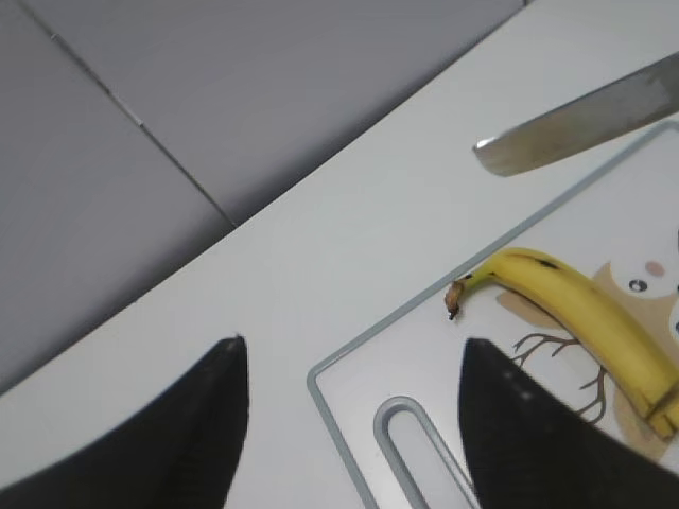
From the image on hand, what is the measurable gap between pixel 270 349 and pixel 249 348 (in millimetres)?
21

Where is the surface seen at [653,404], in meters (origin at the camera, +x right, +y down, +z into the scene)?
(0.181, 0.097, 0.306)

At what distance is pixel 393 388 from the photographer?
1.289ft

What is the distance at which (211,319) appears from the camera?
0.491m

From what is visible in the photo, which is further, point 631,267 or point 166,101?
point 166,101

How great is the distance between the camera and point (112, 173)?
1.537 feet

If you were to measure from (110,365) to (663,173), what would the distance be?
0.510 metres

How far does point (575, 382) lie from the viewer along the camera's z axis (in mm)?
350

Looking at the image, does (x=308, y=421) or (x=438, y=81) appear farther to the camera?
(x=438, y=81)

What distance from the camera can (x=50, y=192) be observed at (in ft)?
1.467

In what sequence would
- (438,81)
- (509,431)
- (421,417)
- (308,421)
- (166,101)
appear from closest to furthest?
1. (509,431)
2. (421,417)
3. (308,421)
4. (166,101)
5. (438,81)

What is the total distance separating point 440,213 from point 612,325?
173mm

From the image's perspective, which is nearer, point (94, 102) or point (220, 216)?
point (94, 102)

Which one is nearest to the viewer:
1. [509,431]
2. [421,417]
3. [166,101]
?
[509,431]

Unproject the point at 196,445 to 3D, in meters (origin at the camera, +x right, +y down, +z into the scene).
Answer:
(-0.021, 0.030, 0.077)

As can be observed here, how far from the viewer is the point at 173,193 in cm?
51.5

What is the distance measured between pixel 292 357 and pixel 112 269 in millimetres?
220

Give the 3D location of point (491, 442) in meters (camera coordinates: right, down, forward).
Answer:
(0.022, 0.030, 0.078)

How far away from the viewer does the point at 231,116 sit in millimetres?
495

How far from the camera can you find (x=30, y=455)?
0.484 meters

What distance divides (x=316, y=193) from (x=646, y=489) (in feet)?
1.550

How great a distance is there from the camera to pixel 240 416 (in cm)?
9.2

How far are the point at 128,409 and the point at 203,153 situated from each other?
0.245 metres
